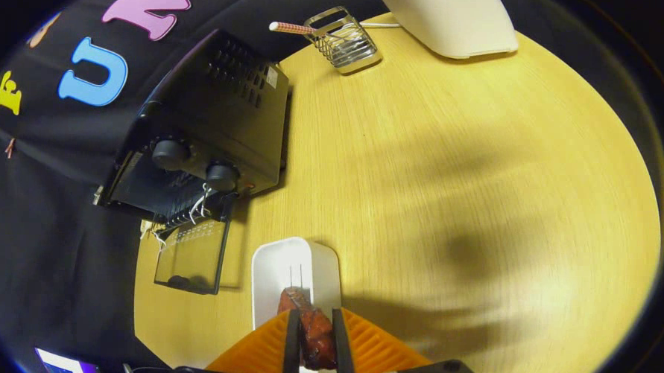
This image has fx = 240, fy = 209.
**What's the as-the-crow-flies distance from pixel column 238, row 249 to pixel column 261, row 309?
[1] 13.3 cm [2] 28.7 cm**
[1]

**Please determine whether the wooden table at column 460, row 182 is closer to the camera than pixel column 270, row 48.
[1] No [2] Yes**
[2]

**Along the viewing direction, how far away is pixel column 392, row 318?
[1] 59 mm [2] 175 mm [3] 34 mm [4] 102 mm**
[2]

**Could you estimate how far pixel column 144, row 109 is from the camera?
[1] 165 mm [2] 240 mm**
[1]

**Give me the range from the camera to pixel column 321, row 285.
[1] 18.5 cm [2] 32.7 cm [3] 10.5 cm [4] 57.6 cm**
[1]

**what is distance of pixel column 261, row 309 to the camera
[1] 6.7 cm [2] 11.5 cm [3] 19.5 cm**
[3]

